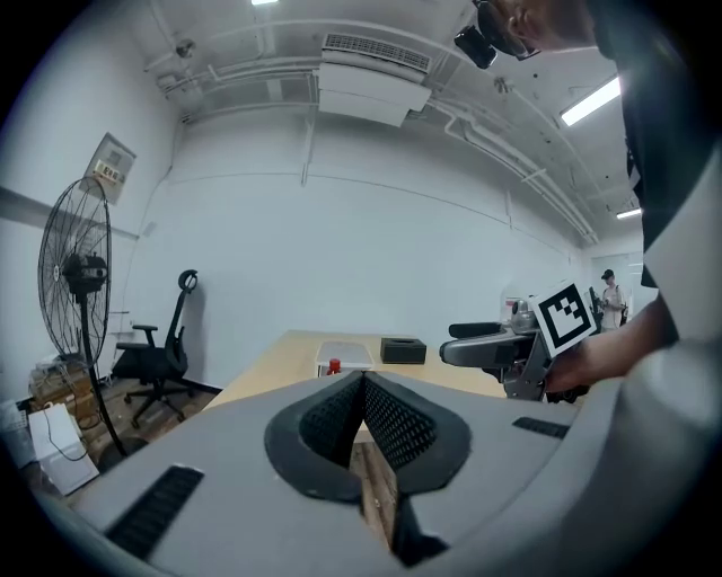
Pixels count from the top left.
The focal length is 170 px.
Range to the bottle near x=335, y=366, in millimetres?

444 mm

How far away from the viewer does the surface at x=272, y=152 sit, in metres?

1.26 m

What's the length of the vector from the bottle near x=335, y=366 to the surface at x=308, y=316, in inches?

37 in

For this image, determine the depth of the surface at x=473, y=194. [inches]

65 in

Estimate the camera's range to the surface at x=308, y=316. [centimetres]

131 cm

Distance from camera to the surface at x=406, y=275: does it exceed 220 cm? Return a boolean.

false

